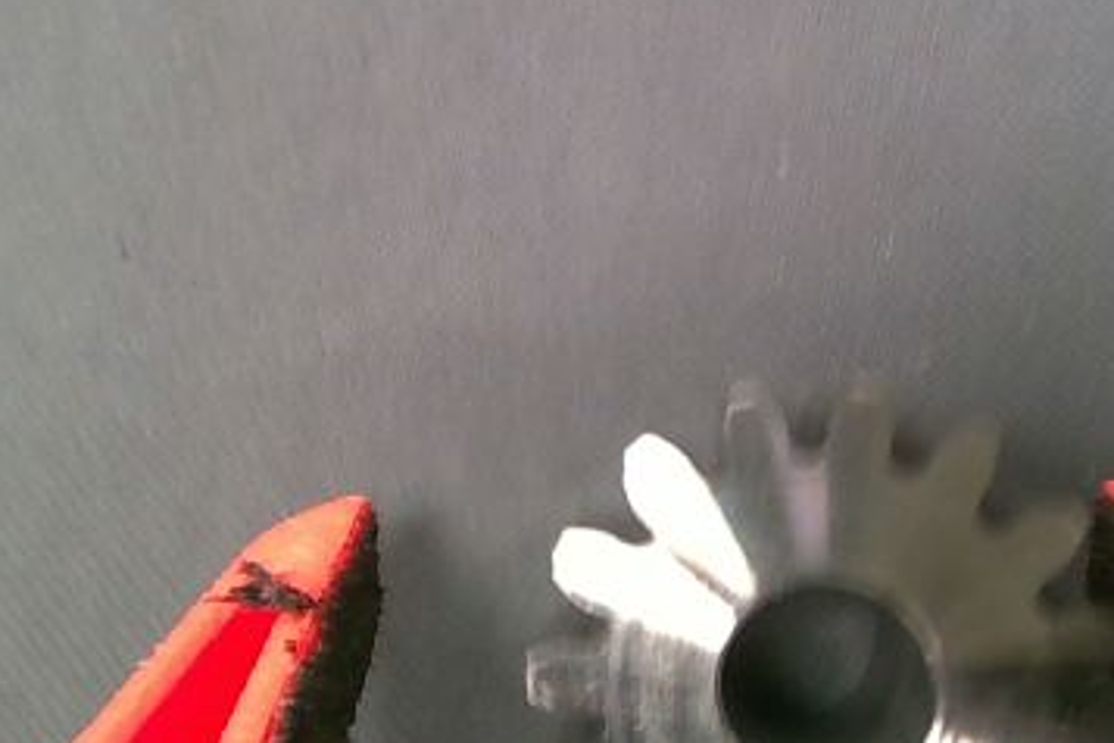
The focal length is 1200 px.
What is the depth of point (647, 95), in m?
0.111
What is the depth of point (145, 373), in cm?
10.6
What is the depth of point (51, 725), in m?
0.101
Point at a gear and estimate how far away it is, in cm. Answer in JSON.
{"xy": [831, 697], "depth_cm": 8.7}
